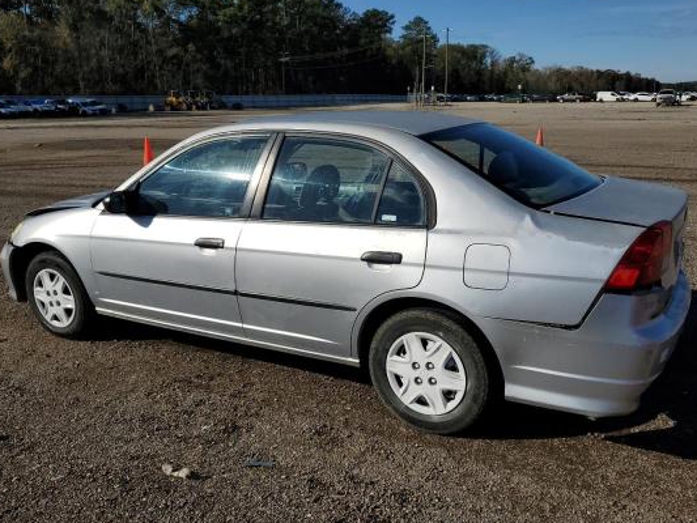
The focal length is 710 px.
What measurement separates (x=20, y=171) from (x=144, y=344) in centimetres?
1331

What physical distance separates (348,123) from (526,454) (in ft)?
6.87

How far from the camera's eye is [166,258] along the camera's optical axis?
447 centimetres

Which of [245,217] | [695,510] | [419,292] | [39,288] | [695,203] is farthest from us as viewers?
[695,203]

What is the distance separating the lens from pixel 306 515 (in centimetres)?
305

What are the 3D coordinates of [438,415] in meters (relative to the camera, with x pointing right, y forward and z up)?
(0.47, 3.67, -0.81)

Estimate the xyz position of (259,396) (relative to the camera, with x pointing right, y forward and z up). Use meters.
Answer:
(-0.54, 4.26, -0.82)

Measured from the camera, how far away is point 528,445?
3.61m

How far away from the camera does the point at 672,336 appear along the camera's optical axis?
11.1 feet

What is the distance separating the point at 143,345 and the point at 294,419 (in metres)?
1.71

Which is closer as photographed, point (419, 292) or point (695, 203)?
point (419, 292)

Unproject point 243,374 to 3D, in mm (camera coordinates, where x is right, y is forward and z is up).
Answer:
(-684, 4607, -740)

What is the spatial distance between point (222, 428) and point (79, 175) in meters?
13.2

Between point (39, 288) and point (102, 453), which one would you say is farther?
point (39, 288)

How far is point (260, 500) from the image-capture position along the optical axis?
3170 mm

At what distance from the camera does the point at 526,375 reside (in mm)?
3423

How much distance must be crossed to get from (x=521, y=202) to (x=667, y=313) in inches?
35.9

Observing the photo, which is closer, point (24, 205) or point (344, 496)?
point (344, 496)

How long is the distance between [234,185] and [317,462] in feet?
5.82

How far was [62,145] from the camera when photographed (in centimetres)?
2484

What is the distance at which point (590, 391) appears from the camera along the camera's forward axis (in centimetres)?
330

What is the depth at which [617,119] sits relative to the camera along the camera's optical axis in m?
43.0

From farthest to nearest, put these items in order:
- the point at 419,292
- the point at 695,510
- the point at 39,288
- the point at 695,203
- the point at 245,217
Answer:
the point at 695,203, the point at 39,288, the point at 245,217, the point at 419,292, the point at 695,510
